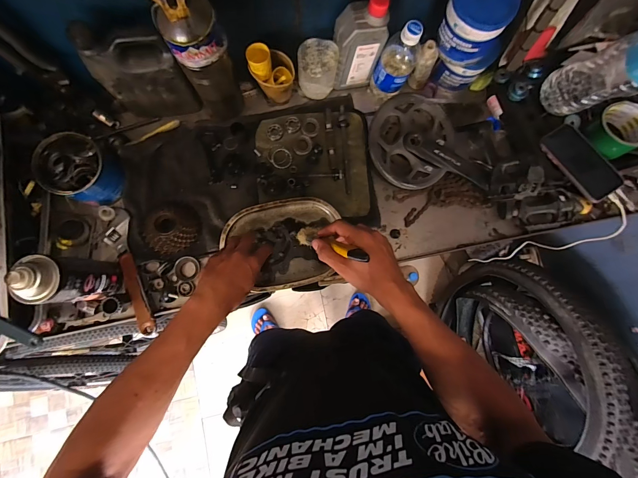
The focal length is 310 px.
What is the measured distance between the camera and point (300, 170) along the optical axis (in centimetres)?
60.3

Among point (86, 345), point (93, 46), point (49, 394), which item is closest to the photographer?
point (93, 46)

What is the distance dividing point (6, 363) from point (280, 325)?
86.2cm

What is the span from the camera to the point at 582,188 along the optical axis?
0.566 meters

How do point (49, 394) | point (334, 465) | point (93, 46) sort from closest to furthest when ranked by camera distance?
point (334, 465), point (93, 46), point (49, 394)

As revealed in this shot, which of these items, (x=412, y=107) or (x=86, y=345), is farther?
(x=86, y=345)

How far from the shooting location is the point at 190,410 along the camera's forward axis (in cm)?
132.2

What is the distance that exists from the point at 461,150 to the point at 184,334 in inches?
24.52

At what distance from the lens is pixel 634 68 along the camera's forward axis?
45.1cm

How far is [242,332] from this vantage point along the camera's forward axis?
1.360m

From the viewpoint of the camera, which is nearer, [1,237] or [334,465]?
[334,465]

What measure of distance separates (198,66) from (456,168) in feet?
1.573

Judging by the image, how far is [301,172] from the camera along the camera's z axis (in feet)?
1.973

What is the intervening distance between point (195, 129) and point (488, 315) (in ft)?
4.392

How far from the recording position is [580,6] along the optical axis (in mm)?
546

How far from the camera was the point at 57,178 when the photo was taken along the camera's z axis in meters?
0.485

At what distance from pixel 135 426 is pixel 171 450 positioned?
47.33 inches

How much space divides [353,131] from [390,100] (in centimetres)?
8.8

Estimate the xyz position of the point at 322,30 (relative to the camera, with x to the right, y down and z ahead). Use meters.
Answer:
(0.006, -0.366, 0.547)

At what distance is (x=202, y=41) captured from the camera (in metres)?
0.397

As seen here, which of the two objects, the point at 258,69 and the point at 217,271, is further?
the point at 258,69

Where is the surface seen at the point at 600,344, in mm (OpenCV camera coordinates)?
(735, 275, 814)

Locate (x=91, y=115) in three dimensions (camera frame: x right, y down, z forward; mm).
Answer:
(-414, -225, 566)
